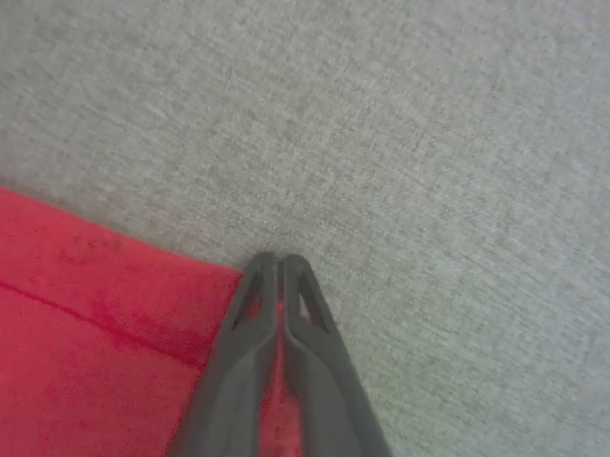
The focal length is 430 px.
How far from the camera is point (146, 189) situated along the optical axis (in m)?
0.098

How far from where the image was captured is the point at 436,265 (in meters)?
0.115

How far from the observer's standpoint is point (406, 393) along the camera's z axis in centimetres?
11.2

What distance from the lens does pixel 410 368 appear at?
11.3 centimetres

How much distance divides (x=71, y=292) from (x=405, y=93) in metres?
0.094

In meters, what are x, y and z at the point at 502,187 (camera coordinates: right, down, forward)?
(0.052, -0.011, 0.120)

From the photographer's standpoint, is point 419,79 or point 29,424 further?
point 419,79

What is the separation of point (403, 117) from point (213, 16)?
0.053 metres

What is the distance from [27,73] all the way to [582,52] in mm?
147

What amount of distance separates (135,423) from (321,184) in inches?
2.74

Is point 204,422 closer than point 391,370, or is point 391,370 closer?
point 204,422

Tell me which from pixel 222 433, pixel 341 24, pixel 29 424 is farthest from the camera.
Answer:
pixel 341 24

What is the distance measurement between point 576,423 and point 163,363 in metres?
0.112

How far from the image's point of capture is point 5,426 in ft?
0.282

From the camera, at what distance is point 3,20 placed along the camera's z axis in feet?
0.298

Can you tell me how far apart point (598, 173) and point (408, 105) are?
59 millimetres

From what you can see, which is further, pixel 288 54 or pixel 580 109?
pixel 580 109

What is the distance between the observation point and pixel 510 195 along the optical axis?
4.74 inches

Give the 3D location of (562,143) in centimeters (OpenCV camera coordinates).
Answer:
(7.1, -2.4, 12.5)

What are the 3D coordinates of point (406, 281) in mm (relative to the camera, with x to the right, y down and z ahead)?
(26, 13, 113)

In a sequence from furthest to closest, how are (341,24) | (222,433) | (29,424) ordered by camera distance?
(341,24), (29,424), (222,433)

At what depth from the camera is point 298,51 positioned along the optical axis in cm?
10.7

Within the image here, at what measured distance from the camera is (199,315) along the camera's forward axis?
0.094m
